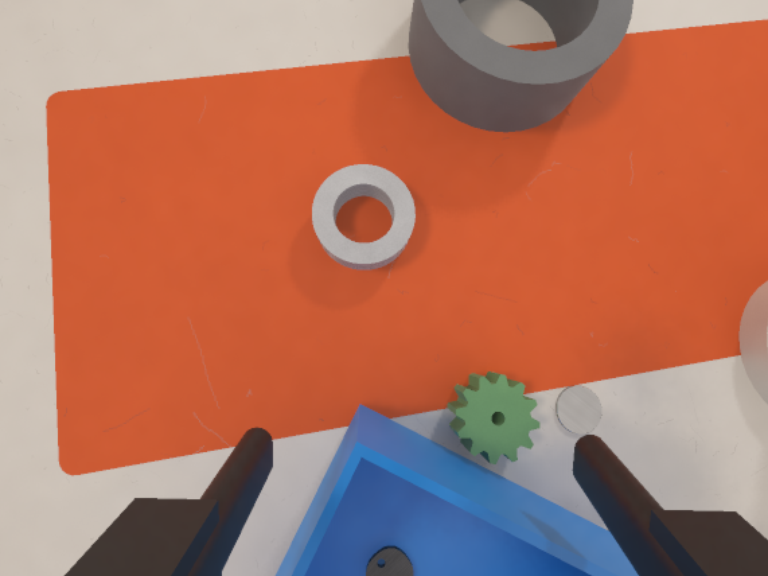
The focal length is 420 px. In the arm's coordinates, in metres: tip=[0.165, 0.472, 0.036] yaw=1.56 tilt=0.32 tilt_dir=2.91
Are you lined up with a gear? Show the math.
Gear: pixel (505, 423)
Where the gripper would land: (403, 416)
Error right in the image: about 0.047 m
Error up in the image: about 0.002 m
Image right, in the arm's axes = (cos(yaw), sin(yaw)) = (cos(1.56), sin(1.56)) = (0.011, 1.000)
Image up, in the arm's axes = (-sin(yaw), cos(yaw)) = (-1.000, 0.011)
Move = error right * image right + error up * image up = 0.047 * (0.011, 1.000) + 0.002 * (-1.000, 0.011) = (-0.001, 0.047) m
Target = tip + move = (0.165, 0.472) + (-0.001, 0.047) = (0.164, 0.519) m
Length of the move = sqrt((-0.001)^2 + 0.047^2) = 0.047 m
Lined up (within 0.02 m)? 0.047 >= 0.02, so no
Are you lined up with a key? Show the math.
Key: pixel (390, 572)
Where the gripper would land: (403, 416)
Error right in the image: about -0.006 m
Error up in the image: about -0.071 m
Image right, in the arm's axes = (cos(yaw), sin(yaw)) = (cos(1.56), sin(1.56)) = (0.011, 1.000)
Image up, in the arm's axes = (-sin(yaw), cos(yaw)) = (-1.000, 0.011)
Move = error right * image right + error up * image up = -0.006 * (0.011, 1.000) + (-0.071) * (-1.000, 0.011) = (0.071, -0.007) m
Target = tip + move = (0.165, 0.472) + (0.071, -0.007) = (0.236, 0.465) m
Length of the move = sqrt(0.071^2 + (-0.007)^2) = 0.071 m
Lined up (within 0.02 m)? 0.071 >= 0.02, so no
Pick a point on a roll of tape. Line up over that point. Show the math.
Roll of tape: pixel (355, 187)
Where the gripper would land: (403, 416)
Error right in the image: about -0.028 m
Error up in the image: about 0.120 m
Image right, in the arm's axes = (cos(yaw), sin(yaw)) = (cos(1.56), sin(1.56)) = (0.011, 1.000)
Image up, in the arm's axes = (-sin(yaw), cos(yaw)) = (-1.000, 0.011)
Move = error right * image right + error up * image up = -0.028 * (0.011, 1.000) + 0.120 * (-1.000, 0.011) = (-0.120, -0.027) m
Target = tip + move = (0.165, 0.472) + (-0.120, -0.027) = (0.045, 0.445) m
Length of the move = sqrt((-0.120)^2 + (-0.027)^2) = 0.123 m
Lined up already (within 0.02 m)? 0.123 >= 0.02, so no
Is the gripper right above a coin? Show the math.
Coin: pixel (579, 409)
Where the gripper would land: (403, 416)
Error right in the image: about 0.094 m
Error up in the image: about 0.005 m
Image right, in the arm's axes = (cos(yaw), sin(yaw)) = (cos(1.56), sin(1.56)) = (0.011, 1.000)
Image up, in the arm's axes = (-sin(yaw), cos(yaw)) = (-1.000, 0.011)
Move = error right * image right + error up * image up = 0.094 * (0.011, 1.000) + 0.005 * (-1.000, 0.011) = (-0.004, 0.094) m
Target = tip + move = (0.165, 0.472) + (-0.004, 0.094) = (0.161, 0.566) m
Length of the move = sqrt((-0.004)^2 + 0.094^2) = 0.094 m
Lined up (within 0.02 m)? 0.094 >= 0.02, so no
